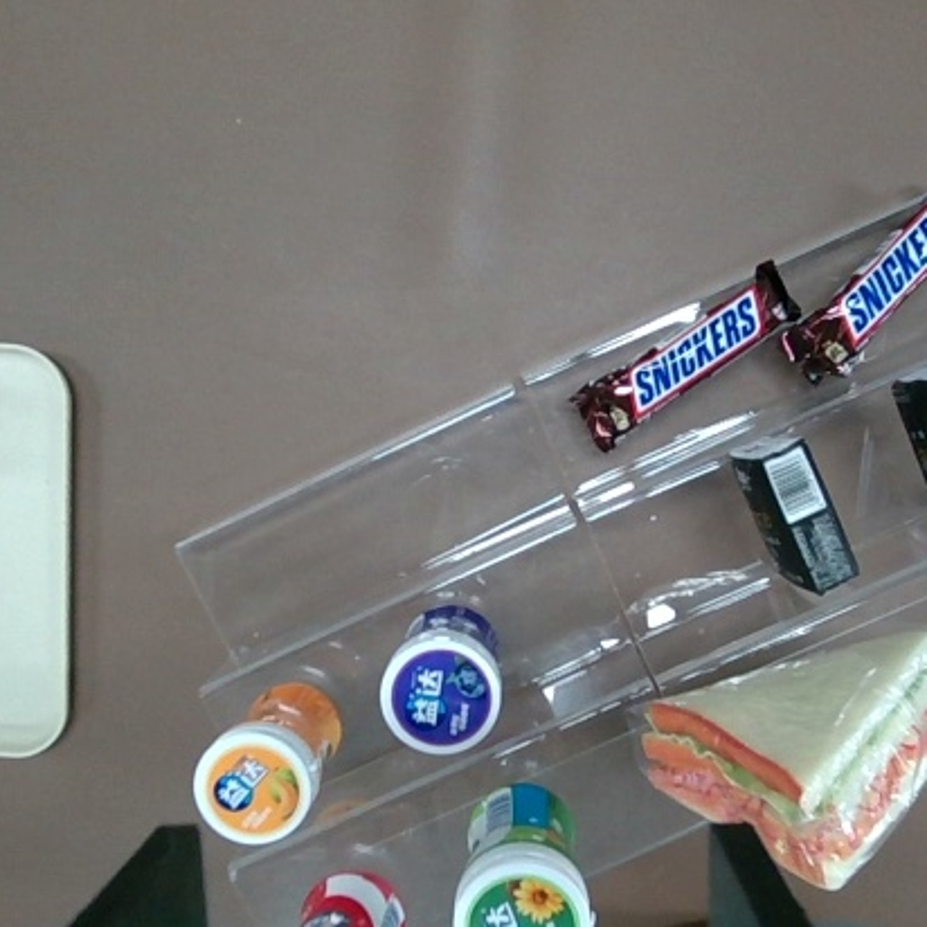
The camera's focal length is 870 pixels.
Which side edge of the frame is the sandwich farthest from: left or right? -> Left
Which way in the image would the sandwich need to slide to cover the green gum, left or right? -> Left
